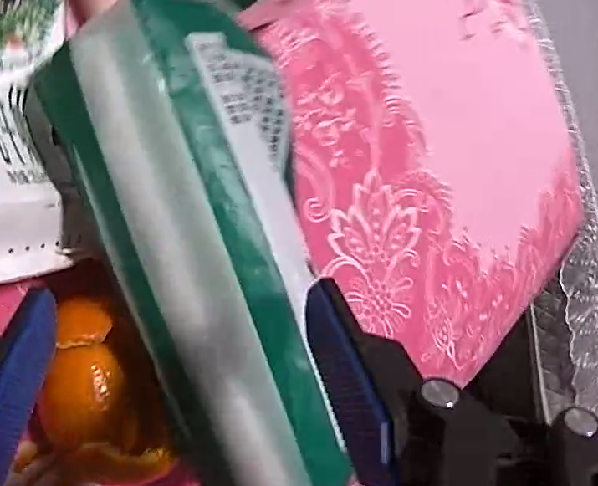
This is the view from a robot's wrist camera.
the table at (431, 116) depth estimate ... 30.9 cm
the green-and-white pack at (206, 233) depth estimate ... 12.2 cm
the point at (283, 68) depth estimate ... 24.1 cm
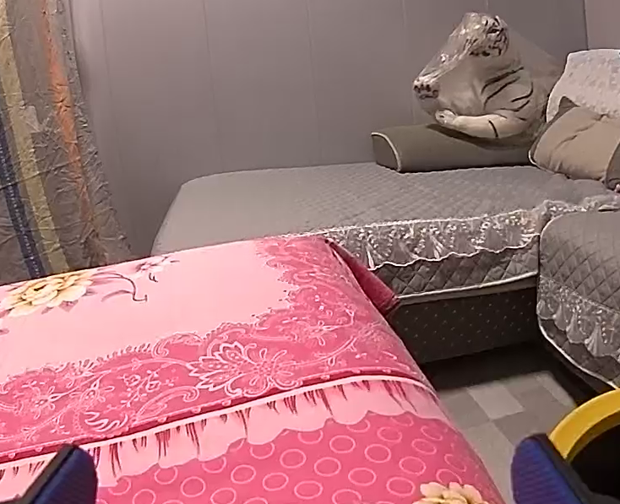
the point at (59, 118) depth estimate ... 138.0 cm
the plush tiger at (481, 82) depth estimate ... 188.5 cm
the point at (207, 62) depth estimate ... 191.1 cm
